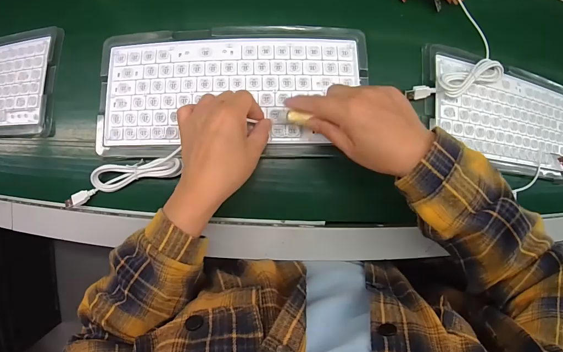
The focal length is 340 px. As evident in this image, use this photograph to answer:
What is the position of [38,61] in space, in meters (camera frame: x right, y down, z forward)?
(-0.334, -0.155, 0.359)

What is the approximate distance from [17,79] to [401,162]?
0.494m

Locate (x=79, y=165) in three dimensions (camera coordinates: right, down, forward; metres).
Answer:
(-0.248, -0.010, 0.366)

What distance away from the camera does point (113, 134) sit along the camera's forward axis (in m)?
0.366

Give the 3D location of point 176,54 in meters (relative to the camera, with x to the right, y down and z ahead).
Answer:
(-0.124, -0.144, 0.371)

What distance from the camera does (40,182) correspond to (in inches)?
13.99

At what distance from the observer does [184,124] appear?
13.10 inches

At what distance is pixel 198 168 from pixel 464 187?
23.6 cm

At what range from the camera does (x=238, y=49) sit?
1.228ft

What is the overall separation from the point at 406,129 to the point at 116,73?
33.4cm

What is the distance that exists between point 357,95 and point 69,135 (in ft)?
1.185

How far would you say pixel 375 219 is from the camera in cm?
41.5

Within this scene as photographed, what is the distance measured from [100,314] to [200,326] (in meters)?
0.129

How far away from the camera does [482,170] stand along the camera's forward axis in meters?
0.282

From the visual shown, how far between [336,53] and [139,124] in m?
0.249

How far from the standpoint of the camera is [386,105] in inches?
11.07

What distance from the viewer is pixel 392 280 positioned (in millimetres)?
347

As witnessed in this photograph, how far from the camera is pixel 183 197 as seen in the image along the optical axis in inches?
11.57
